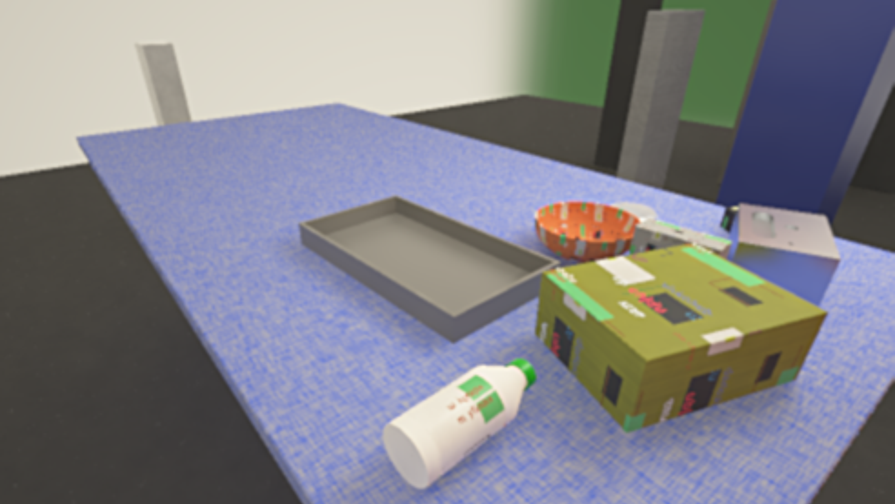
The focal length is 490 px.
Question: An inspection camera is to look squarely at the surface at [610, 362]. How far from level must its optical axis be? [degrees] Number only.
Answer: 0

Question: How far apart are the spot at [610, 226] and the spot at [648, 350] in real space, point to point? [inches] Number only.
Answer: 17.1

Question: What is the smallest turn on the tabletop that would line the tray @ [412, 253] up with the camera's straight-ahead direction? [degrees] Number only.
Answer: 43

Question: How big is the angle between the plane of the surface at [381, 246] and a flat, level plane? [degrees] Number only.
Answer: 0

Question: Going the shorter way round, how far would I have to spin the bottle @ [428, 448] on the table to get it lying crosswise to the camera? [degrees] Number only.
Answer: 44

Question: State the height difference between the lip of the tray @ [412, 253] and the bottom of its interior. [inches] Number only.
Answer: 1.3

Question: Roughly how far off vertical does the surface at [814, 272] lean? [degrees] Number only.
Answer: 0

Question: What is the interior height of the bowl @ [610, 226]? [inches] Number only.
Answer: 2.0

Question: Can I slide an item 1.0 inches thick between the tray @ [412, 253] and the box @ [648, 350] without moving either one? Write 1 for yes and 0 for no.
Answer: 1

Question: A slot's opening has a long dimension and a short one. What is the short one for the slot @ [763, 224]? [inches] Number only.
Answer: 1.1

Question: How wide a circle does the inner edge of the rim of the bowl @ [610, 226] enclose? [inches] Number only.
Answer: 6.1

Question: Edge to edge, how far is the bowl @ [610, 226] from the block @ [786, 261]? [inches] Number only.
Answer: 4.7

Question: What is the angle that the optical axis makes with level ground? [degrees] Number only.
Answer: 26

